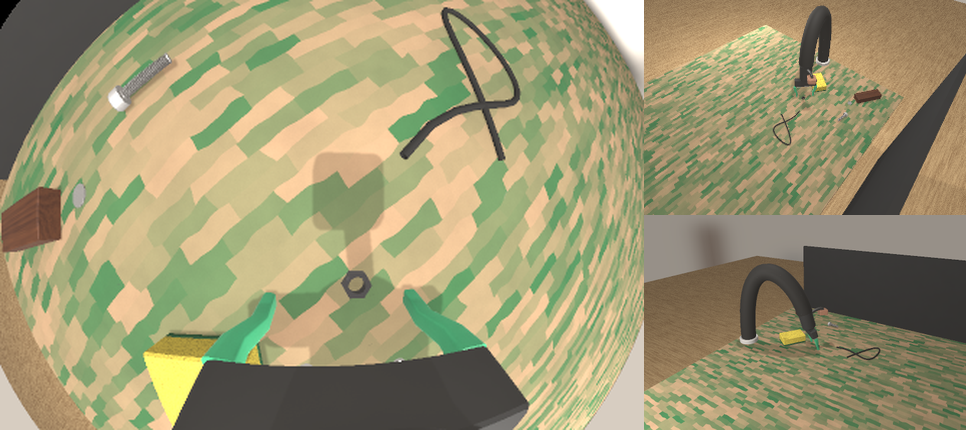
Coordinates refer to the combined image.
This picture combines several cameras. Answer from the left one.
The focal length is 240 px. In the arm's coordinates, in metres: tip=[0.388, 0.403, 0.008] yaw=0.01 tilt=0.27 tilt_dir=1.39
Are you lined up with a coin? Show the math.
Coin: pixel (78, 196)
Spot straight below the gripper: (339, 296)
Gap right in the image ≈ -0.230 m
Gap up in the image ≈ 0.078 m
Image right, in the arm's axes = (cos(yaw), sin(yaw)) = (cos(0.01), sin(0.01)) = (1.000, 0.010)
Image up, in the arm's axes = (-sin(yaw), cos(yaw)) = (-0.010, 1.000)
Move = gap right × image right + gap up × image up = -0.230 × (1.000, 0.010) + 0.078 × (-0.010, 1.000) = (-0.231, 0.076) m
Goal = tip + move = (0.388, 0.403) + (-0.231, 0.076) = (0.157, 0.479) m
Distance to move = √((-0.231)² + 0.076²) = 0.243 m
Lined up (within 0.02 m)? 0.243 ≥ 0.02, so no
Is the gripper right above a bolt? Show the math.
Bolt: pixel (121, 94)
Spot straight below the gripper: (339, 296)
Gap right in the image ≈ -0.173 m
Gap up in the image ≈ 0.155 m
Image right, in the arm's axes = (cos(yaw), sin(yaw)) = (cos(0.01), sin(0.01)) = (1.000, 0.010)
Image up, in the arm's axes = (-sin(yaw), cos(yaw)) = (-0.010, 1.000)
Move = gap right × image right + gap up × image up = -0.173 × (1.000, 0.010) + 0.155 × (-0.010, 1.000) = (-0.175, 0.153) m
Goal = tip + move = (0.388, 0.403) + (-0.175, 0.153) = (0.213, 0.556) m
Distance to move = √((-0.175)² + 0.153²) = 0.232 m
Lined up (within 0.02 m)? 0.232 ≥ 0.02, so no
